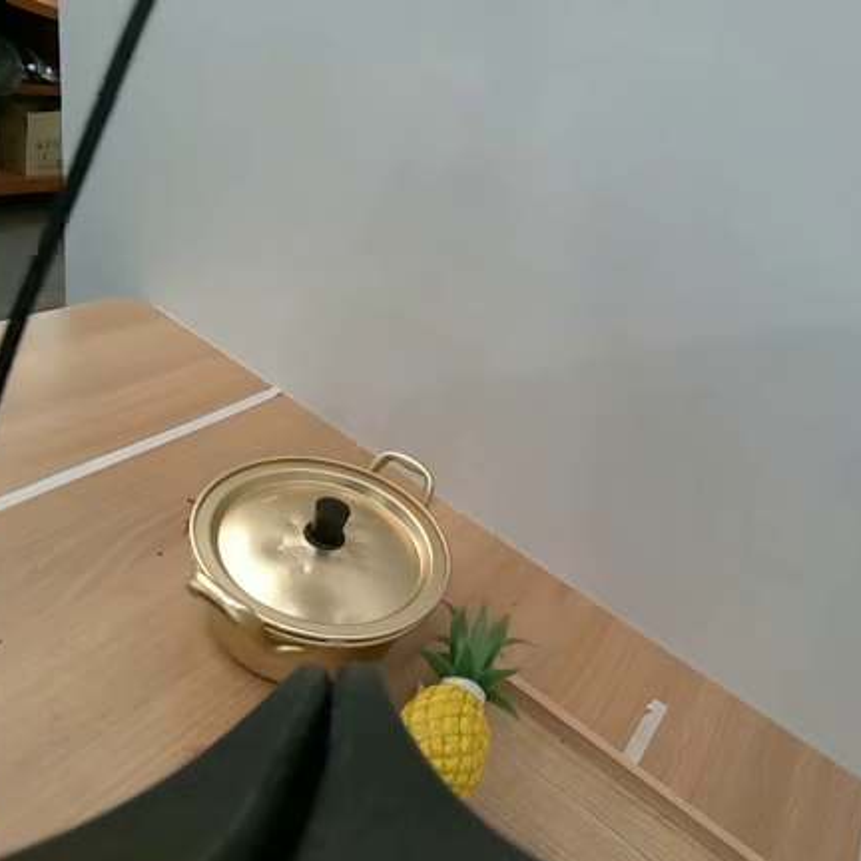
Query: In this photo, which way should my eyes move to go from the lid to the toy pineapple, right or left?
Result: right
Query: If the lid stays put and the toy pineapple is nudged so they separate, which way is the toy pineapple nudged, right or left, as the camera sees it?
Result: right
